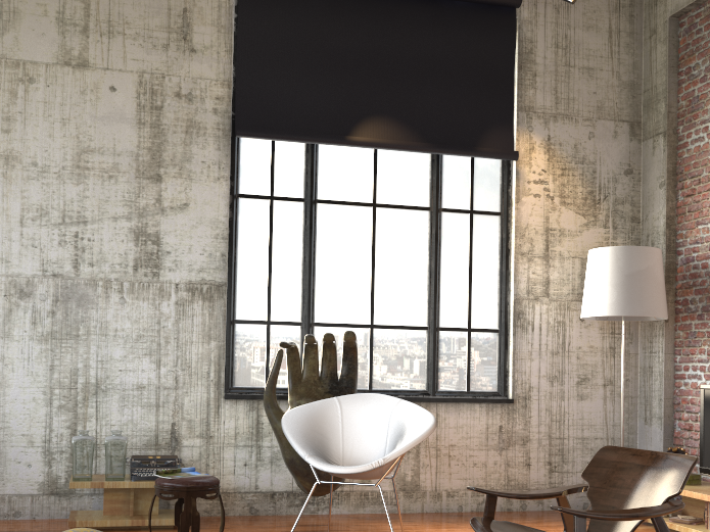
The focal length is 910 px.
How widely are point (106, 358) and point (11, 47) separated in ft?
8.17

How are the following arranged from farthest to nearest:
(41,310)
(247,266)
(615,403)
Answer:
(615,403) → (247,266) → (41,310)

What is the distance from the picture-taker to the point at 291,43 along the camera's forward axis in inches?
301

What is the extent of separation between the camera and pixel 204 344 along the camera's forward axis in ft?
23.6

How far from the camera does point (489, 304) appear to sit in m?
8.01

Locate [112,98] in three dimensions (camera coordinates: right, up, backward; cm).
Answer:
(-190, 131, -721)

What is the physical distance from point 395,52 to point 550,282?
2.40 m

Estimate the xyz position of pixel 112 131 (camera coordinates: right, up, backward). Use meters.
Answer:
(-1.90, 1.05, -7.19)

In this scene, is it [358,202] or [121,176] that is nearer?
[121,176]

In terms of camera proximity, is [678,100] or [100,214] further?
[678,100]

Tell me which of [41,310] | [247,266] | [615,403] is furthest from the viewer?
[615,403]

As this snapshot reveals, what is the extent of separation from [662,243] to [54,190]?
5119 millimetres

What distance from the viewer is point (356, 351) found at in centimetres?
699

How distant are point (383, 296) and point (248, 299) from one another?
1161 mm

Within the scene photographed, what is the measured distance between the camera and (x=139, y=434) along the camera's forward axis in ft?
22.9

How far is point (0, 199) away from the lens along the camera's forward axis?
22.6 ft

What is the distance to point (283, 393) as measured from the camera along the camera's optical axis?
24.2 ft

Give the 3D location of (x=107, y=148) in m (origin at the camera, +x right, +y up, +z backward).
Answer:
(-1.94, 0.92, -7.16)

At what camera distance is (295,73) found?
7627 mm

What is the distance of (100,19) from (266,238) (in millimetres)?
2132

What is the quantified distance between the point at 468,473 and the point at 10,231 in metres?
4.21

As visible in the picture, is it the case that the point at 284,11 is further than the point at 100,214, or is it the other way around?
the point at 284,11

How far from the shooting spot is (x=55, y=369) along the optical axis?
6.87m
